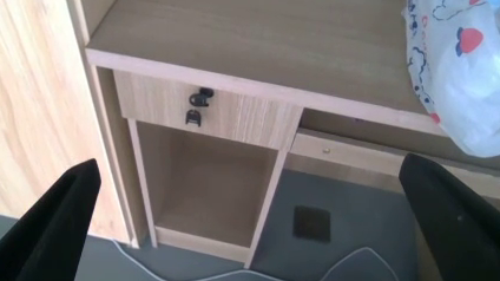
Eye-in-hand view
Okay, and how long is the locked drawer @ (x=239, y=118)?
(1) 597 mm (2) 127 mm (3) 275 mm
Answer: 3
